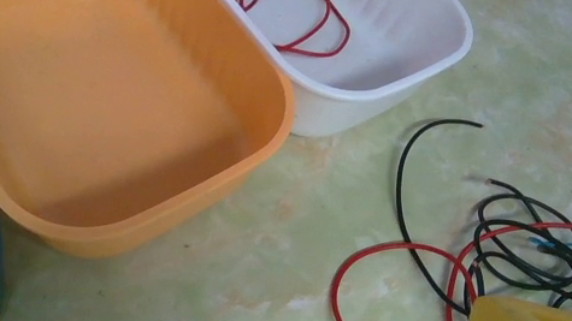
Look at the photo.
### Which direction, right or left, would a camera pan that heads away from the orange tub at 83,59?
right

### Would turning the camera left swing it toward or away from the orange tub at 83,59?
toward

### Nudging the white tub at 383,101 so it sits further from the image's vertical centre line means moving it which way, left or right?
right

